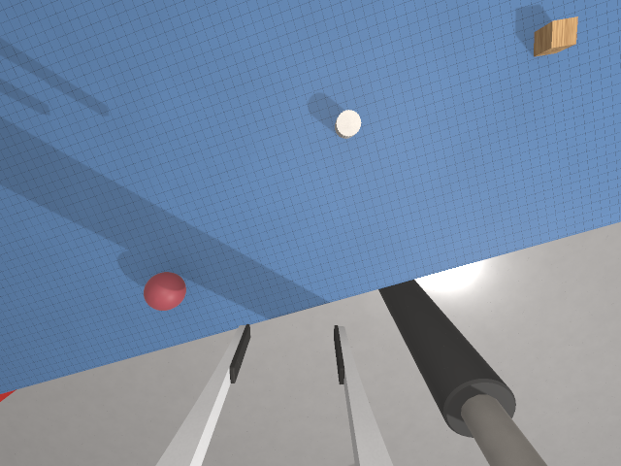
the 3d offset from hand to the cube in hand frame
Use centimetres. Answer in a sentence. Reaching the cube means the fingers travel 22.9 centimeters right, 19.8 centimeters up and 15.4 centimeters forward.
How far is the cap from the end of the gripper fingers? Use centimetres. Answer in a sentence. The separation between the fingertips and the cap measures 20.0 centimeters.
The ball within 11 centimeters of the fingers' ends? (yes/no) No.
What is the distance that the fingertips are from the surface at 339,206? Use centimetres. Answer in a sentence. Measured at the fingertips, my distance to the surface at 339,206 is 18.3 centimeters.
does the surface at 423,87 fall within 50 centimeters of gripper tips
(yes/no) Yes.
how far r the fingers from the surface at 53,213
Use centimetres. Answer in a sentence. The straight-line distance between the gripper tips and the surface at 53,213 is 33.6 centimeters.
